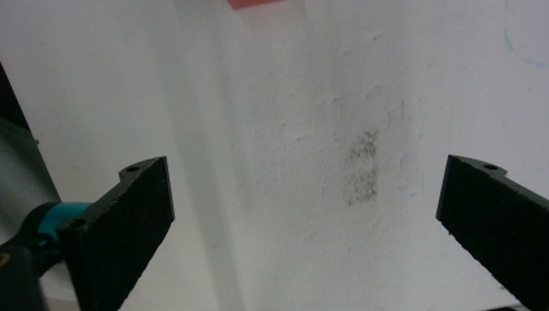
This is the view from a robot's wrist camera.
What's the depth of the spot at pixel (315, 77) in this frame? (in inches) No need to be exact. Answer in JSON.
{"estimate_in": 7}

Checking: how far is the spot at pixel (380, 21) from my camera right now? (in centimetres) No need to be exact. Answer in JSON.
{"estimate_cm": 17}

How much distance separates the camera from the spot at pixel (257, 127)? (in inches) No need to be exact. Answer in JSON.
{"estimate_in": 7}

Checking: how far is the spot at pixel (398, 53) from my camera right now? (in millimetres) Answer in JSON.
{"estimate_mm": 173}

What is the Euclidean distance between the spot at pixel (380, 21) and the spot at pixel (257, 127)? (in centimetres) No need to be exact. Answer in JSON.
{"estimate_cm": 10}

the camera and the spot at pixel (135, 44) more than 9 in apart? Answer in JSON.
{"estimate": false}

